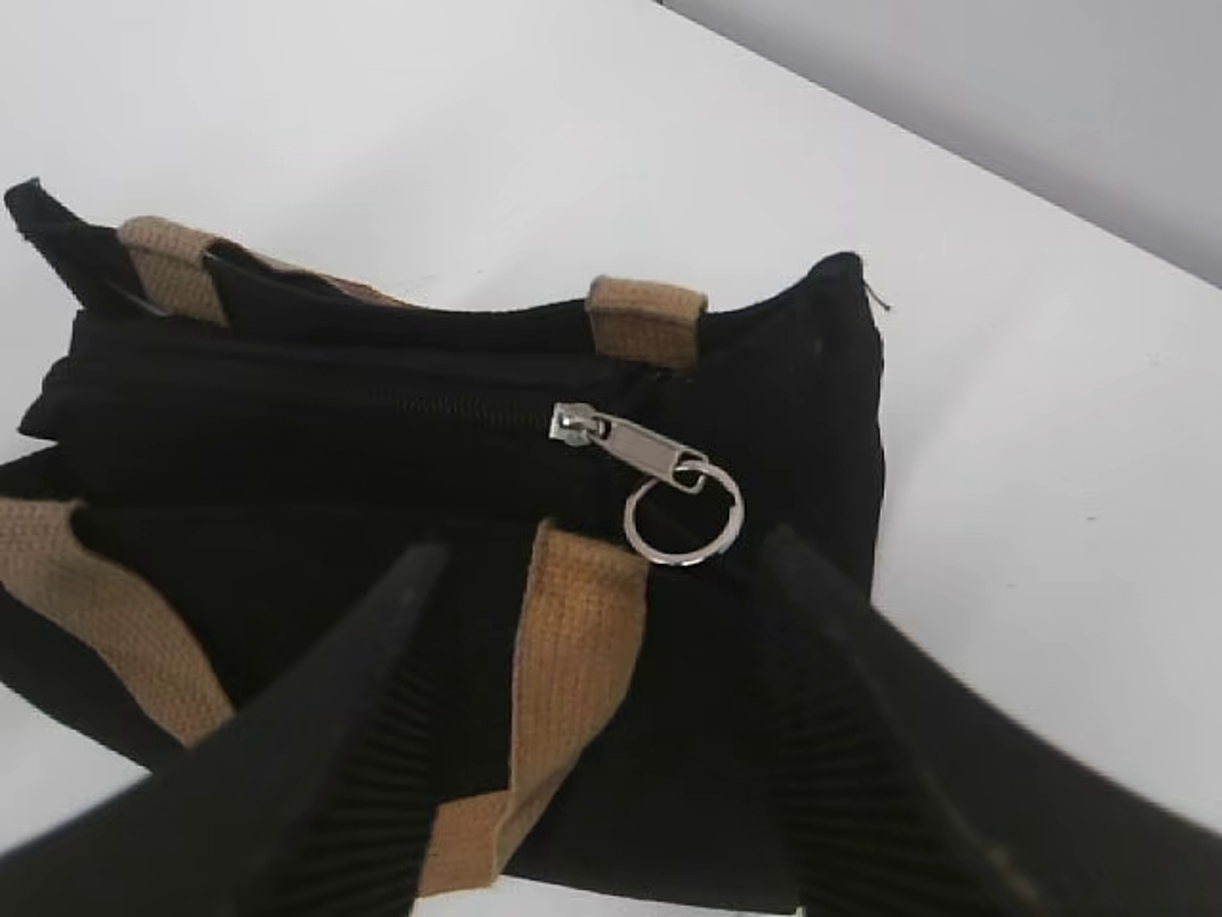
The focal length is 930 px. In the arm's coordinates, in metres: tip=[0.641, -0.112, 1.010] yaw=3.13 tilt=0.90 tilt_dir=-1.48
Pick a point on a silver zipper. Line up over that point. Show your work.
Silver zipper: pixel (579, 425)
Going straight down, the gripper lands at: (651, 732)
Error right in the picture ≈ -0.010 m
Error up in the picture ≈ 0.052 m
Picture right, in the arm's axes = (cos(yaw), sin(yaw)) = (cos(3.13), sin(3.13)) = (-1.000, 0.012)
Picture up, in the arm's axes = (-sin(yaw), cos(yaw)) = (-0.012, -1.000)
Move = error right × picture right + error up × picture up = -0.010 × (-1.000, 0.012) + 0.052 × (-0.012, -1.000) = (0.009, -0.052) m
New position = tip + move = (0.641, -0.112) + (0.009, -0.052) = (0.650, -0.164) m
Distance to move = √(0.009² + (-0.052)²) = 0.053 m
Lined up before moving (within 0.02 m)? 0.053 ≥ 0.02, so no
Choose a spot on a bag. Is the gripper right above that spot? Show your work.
Bag: pixel (354, 562)
Going straight down, the gripper lands at: (651, 732)
Error right in the picture ≈ -0.062 m
Error up in the picture ≈ 0.034 m
Picture right, in the arm's axes = (cos(yaw), sin(yaw)) = (cos(3.13), sin(3.13)) = (-1.000, 0.012)
Picture up, in the arm's axes = (-sin(yaw), cos(yaw)) = (-0.012, -1.000)
Move = error right × picture right + error up × picture up = -0.062 × (-1.000, 0.012) + 0.034 × (-0.012, -1.000) = (0.062, -0.035) m
New position = tip + move = (0.641, -0.112) + (0.062, -0.035) = (0.703, -0.147) m
Distance to move = √(0.062² + (-0.035)²) = 0.071 m
Lined up (within 0.02 m)? 0.071 ≥ 0.02, so no
